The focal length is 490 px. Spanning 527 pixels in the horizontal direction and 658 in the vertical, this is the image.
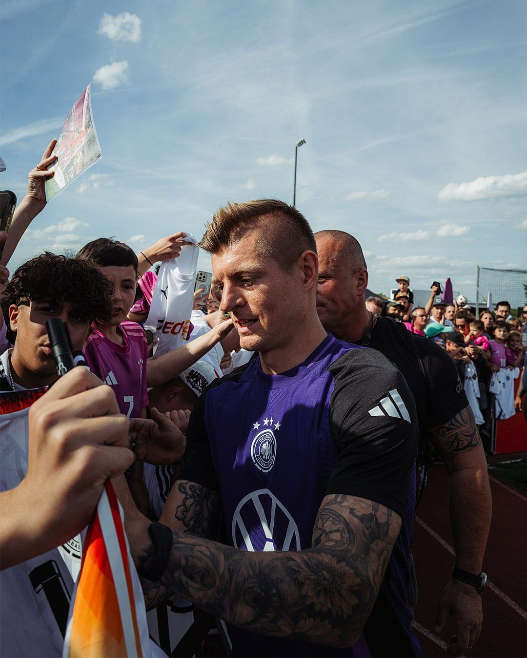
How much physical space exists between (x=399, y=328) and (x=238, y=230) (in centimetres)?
143

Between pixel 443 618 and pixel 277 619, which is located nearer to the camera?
pixel 277 619

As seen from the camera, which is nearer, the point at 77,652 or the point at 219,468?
the point at 77,652

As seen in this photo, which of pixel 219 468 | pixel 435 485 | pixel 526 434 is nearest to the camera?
pixel 219 468

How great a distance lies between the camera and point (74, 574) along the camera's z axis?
1334 mm

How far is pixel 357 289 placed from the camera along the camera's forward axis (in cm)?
309

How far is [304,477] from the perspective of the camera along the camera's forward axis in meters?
1.61

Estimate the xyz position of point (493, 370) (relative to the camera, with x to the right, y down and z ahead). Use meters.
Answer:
(4.83, 0.88, 10.27)

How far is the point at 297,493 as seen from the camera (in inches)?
63.2

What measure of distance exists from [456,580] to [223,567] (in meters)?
1.82

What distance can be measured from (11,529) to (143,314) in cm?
304

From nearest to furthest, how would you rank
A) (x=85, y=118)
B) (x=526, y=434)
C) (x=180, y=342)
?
(x=85, y=118) < (x=180, y=342) < (x=526, y=434)

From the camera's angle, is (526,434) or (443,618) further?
(526,434)

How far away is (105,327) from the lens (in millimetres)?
3205

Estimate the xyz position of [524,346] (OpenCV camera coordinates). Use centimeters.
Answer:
(613, 42, 1145)

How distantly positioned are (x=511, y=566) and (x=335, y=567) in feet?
16.9

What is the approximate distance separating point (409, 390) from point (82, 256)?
2486mm

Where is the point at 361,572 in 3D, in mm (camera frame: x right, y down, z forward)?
(264, 657, 1312)

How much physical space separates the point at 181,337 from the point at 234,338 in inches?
19.2

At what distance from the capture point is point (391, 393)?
5.21ft

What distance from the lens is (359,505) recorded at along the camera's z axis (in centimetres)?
140

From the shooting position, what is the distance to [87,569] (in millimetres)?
1052

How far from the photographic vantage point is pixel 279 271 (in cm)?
195
